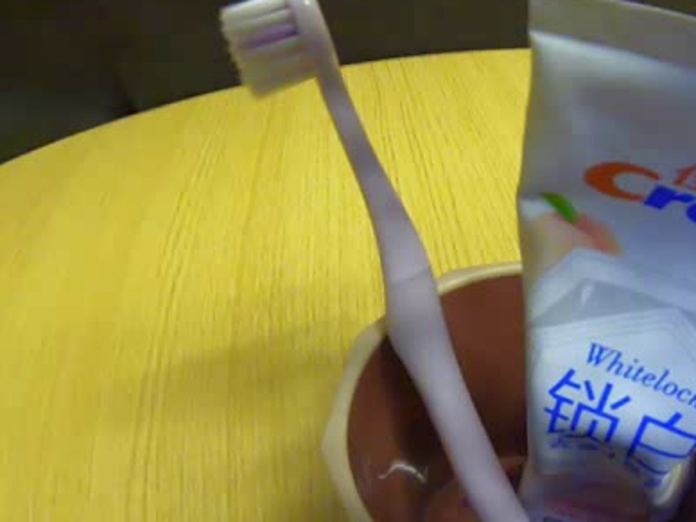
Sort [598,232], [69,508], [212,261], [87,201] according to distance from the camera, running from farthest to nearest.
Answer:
[87,201] → [212,261] → [69,508] → [598,232]

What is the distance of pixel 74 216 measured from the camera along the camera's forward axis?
35.6 cm

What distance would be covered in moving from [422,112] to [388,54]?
0.095 meters

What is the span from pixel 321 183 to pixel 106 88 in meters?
0.236

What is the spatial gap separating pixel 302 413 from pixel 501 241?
0.130 m

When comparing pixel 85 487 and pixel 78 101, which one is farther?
pixel 78 101

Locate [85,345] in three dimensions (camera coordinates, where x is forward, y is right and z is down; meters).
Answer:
(0.261, -0.131, 0.037)

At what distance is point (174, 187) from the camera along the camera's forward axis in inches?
13.77

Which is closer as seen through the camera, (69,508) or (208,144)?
(69,508)

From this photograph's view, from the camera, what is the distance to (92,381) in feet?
0.797

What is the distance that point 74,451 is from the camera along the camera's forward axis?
0.216 meters

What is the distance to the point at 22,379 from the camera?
25.5 centimetres

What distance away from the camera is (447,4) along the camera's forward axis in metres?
0.388

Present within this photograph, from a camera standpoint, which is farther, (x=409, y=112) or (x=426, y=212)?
(x=409, y=112)

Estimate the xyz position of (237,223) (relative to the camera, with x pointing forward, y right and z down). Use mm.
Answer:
(307, -60, -25)

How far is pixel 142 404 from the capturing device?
227mm

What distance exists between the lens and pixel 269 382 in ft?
0.730

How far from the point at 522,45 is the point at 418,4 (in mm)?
98

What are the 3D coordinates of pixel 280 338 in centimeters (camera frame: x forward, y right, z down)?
(23.9, -2.9, 3.5)

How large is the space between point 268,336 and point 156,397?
56 mm

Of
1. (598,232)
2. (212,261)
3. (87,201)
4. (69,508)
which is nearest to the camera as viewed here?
(598,232)

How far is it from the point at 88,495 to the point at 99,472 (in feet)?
0.038

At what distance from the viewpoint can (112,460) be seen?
0.684 feet
